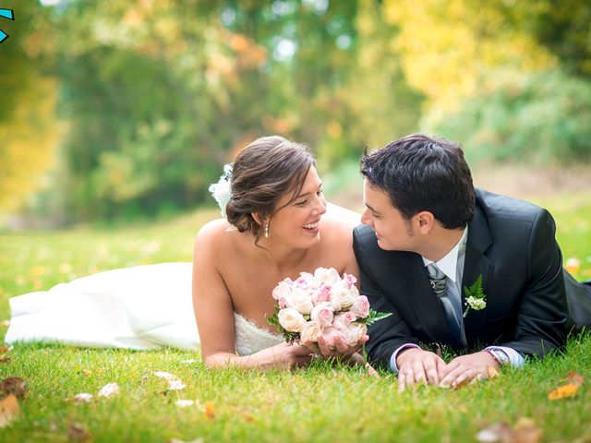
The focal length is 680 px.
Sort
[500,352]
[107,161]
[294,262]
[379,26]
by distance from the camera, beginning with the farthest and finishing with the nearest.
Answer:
1. [107,161]
2. [379,26]
3. [294,262]
4. [500,352]

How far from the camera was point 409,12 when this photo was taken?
1889cm

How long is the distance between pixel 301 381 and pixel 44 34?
93.9 feet

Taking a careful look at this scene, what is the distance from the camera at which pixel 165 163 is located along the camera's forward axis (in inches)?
1192

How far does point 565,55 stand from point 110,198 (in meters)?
21.8

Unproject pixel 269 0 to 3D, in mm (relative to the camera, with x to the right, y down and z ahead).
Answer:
(-1101, -9256, 28469)

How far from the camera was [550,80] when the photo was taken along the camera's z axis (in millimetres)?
17562

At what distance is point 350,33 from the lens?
2988cm

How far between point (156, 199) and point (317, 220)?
91.6 feet

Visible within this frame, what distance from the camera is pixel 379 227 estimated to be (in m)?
3.93

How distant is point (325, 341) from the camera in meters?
3.77

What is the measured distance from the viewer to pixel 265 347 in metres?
4.73

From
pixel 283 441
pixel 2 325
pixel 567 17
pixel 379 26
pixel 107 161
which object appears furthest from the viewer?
pixel 107 161

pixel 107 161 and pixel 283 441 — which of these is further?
pixel 107 161

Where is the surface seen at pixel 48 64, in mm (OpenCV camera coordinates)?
(-10968, -6991, 30203)

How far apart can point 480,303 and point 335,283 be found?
81 centimetres

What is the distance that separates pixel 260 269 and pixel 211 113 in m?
25.9

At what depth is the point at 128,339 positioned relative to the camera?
18.7 ft

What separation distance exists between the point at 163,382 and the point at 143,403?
0.48m

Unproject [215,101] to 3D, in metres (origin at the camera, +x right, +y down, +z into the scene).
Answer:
(-3.45, -5.17, 29.41)

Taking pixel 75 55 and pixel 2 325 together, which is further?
pixel 75 55

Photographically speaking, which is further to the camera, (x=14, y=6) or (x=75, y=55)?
(x=75, y=55)

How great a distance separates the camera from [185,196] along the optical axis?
103ft
